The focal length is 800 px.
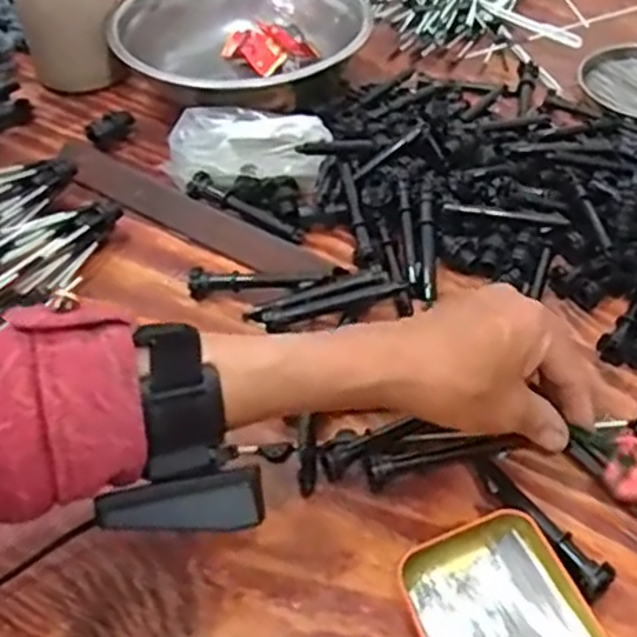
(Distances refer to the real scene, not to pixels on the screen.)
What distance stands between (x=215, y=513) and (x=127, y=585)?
3.27 inches

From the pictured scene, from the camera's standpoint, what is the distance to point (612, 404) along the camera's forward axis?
1.584 ft

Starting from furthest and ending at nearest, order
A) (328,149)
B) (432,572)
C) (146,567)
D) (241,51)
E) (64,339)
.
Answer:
(241,51), (328,149), (146,567), (432,572), (64,339)

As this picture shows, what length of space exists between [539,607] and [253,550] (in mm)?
149

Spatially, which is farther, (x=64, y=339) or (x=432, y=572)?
(x=432, y=572)

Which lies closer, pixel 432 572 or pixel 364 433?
pixel 432 572

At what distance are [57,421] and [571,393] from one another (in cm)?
25.5

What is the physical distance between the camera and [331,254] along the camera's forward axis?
0.604 meters

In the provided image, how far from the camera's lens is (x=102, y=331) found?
1.167 ft

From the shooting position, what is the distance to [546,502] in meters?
0.438

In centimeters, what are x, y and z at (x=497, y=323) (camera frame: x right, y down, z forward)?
(9.1, 0.2, 39.9)

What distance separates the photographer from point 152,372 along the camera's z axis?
14.25 inches

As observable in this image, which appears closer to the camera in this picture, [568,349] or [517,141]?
[568,349]

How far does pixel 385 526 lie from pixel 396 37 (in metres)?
0.533

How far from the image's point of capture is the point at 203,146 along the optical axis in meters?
0.639

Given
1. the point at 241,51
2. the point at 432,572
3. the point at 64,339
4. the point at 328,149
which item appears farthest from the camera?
the point at 241,51

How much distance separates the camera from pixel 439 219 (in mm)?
565

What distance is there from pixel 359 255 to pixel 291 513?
19.1 centimetres

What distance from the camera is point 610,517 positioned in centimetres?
42.7

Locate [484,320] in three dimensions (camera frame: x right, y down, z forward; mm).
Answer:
(85, 1, 401)

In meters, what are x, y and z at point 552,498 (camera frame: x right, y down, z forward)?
(0.130, 0.100, 0.440)

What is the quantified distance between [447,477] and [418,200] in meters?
0.211

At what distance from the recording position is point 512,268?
1.780 ft
